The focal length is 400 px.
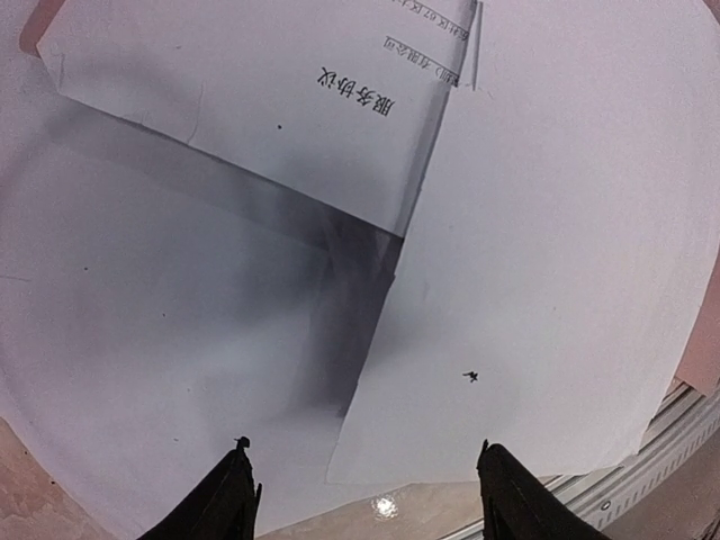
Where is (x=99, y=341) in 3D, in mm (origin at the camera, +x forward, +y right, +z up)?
(138, -108, -29)

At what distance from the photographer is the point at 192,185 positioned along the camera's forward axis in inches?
5.22

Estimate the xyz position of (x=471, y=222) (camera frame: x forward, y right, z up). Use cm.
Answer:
(13.4, 3.8, 1.7)

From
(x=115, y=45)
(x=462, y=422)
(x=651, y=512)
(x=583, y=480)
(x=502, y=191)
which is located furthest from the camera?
(x=651, y=512)

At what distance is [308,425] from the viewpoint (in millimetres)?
169

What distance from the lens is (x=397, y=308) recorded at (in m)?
0.135

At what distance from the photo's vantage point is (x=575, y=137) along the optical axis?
0.136 m

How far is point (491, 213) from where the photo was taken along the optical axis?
13.5cm

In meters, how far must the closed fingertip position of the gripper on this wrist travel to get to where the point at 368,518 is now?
0.136

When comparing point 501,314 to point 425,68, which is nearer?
point 425,68

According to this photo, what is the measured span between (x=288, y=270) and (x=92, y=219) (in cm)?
8.0

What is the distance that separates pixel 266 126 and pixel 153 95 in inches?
1.45

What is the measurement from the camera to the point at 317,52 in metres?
0.108

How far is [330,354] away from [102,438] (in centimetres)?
11.8

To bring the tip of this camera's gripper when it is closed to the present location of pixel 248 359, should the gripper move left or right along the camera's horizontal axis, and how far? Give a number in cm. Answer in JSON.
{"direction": "left", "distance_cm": 4.7}

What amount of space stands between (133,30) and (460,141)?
11.3 centimetres

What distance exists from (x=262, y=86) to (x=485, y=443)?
0.553 feet

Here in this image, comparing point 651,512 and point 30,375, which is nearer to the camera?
point 30,375

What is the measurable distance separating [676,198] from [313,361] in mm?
200

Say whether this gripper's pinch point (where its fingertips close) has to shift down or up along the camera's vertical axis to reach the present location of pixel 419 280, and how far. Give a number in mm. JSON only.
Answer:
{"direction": "up", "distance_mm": 47}

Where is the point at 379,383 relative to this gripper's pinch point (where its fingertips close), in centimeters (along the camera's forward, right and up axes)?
(4.7, 0.6, 1.0)

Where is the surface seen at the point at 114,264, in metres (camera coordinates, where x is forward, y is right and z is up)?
(0.132, -0.094, 0.002)

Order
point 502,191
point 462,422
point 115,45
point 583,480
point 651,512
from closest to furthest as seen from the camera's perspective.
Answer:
point 115,45, point 502,191, point 462,422, point 583,480, point 651,512

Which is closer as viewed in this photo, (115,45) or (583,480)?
(115,45)

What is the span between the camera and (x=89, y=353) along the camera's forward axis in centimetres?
13.8

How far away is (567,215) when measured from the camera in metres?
0.144

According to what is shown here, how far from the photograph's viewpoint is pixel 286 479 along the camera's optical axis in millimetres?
175
